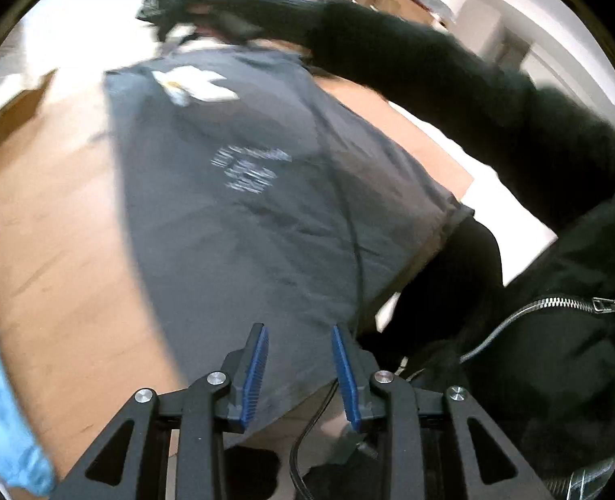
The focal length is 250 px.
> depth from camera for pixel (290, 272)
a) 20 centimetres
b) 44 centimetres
a
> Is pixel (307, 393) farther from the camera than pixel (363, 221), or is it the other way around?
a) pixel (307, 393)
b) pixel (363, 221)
b
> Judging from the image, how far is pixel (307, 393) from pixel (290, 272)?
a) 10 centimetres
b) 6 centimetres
a
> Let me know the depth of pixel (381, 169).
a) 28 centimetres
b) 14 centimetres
a
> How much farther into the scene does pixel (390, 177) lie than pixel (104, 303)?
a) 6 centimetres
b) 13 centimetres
b
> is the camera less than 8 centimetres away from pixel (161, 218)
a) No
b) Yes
a
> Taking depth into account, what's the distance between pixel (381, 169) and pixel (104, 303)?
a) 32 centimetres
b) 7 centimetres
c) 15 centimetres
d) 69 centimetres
a
